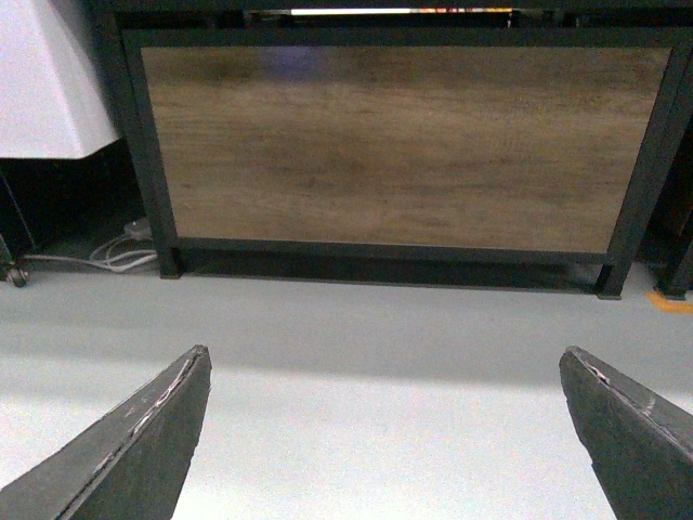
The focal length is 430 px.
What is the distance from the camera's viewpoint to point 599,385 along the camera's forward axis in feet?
0.281

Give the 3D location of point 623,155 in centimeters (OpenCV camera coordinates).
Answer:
(54.3, -21.6, 84.0)

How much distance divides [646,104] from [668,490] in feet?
3.082

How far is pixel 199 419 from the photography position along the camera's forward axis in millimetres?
94

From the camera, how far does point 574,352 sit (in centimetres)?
9.6

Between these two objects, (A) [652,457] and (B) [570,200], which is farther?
(B) [570,200]

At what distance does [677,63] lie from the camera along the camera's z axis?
75.6 cm

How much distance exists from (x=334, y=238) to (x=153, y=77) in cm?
49.1

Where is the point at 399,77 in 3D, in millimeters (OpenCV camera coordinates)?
(97, -351, 802)

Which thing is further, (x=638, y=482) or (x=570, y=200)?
(x=570, y=200)

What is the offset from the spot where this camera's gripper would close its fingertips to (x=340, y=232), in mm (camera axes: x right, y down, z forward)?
(-22, -97, 882)

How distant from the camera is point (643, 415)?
75 mm

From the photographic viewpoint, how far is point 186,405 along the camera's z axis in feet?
0.284

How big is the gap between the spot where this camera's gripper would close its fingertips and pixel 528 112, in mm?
849

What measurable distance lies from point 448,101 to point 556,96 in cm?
19.7

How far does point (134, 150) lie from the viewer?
3.025 feet

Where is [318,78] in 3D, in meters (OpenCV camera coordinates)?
(-0.053, -0.353, 0.813)

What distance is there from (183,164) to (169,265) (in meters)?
0.283

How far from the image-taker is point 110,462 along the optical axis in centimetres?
6.5

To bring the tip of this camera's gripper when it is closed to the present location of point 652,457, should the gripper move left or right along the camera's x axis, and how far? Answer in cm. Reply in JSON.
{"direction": "right", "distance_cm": 4.5}

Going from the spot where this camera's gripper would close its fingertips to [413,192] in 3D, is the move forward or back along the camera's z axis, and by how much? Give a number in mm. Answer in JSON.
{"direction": "forward", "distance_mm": 816}

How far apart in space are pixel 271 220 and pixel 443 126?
0.423 metres

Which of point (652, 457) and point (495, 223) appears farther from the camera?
point (495, 223)

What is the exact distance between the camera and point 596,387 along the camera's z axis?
3.39 inches

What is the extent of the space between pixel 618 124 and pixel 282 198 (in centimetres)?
68.4
